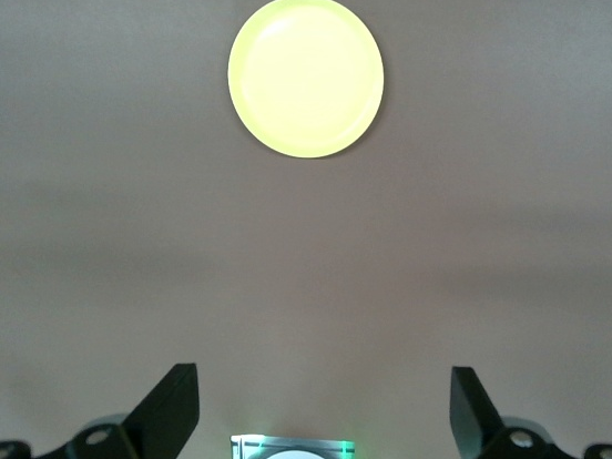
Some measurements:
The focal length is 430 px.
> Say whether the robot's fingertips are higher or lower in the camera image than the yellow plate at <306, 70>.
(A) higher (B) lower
(B) lower
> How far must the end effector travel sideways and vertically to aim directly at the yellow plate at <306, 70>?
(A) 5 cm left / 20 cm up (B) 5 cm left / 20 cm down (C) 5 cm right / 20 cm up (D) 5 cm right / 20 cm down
(A) 5 cm left / 20 cm up
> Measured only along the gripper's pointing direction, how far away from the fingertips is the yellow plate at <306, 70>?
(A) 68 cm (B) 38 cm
(B) 38 cm
